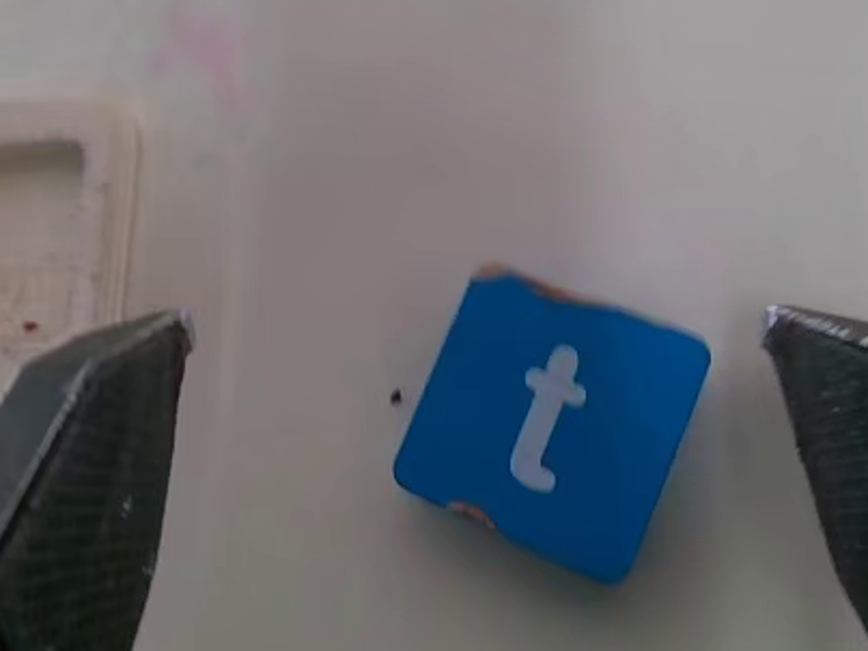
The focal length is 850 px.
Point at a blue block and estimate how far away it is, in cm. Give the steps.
Pixel: (556, 399)
Opposite edges: (431, 373), (668, 466)
Size in the image = √((668 − 431)² + (466 − 373)²) = 255 px
Actual size ≈ 3.0 cm
Depth = focal length × actual size ÷ size in the image = 850 × 3.0 ÷ 255 = 10.0 cm
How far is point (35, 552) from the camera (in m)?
0.061
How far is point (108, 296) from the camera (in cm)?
13.3
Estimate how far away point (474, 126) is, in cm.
12.8
